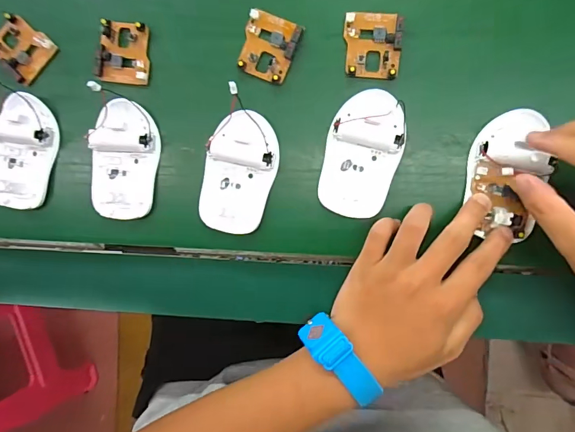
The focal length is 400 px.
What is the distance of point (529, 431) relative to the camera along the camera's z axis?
1.057m

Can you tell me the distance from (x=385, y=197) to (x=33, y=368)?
1113 mm

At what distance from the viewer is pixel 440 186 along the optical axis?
312 millimetres

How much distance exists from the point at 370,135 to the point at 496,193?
0.107 meters

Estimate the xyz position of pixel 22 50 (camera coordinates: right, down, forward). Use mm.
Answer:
(-231, -145, 348)

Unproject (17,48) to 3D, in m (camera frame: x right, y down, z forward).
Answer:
(-0.236, -0.146, 0.348)

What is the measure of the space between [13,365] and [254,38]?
1.370 m

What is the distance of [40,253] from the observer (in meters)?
0.367

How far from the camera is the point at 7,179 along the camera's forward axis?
0.344 metres

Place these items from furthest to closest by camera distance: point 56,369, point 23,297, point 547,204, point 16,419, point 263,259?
point 56,369, point 16,419, point 23,297, point 263,259, point 547,204

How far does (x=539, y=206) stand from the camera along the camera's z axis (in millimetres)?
258

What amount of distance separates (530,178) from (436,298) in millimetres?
101

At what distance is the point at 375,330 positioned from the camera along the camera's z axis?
0.900 feet

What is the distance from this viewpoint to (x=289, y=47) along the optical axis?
315 mm

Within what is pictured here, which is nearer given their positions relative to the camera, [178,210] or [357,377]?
[357,377]

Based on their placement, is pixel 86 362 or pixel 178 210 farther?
pixel 86 362

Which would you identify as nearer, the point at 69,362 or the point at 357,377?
the point at 357,377

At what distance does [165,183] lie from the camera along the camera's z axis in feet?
1.106

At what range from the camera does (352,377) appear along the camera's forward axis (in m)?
0.277

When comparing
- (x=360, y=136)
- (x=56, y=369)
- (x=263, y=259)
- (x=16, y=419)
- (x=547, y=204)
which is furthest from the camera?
(x=56, y=369)

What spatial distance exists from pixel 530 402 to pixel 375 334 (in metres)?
1.062

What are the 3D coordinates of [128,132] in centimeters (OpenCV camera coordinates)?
(-12.9, -6.8, 32.2)

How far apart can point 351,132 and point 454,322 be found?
15.6 cm
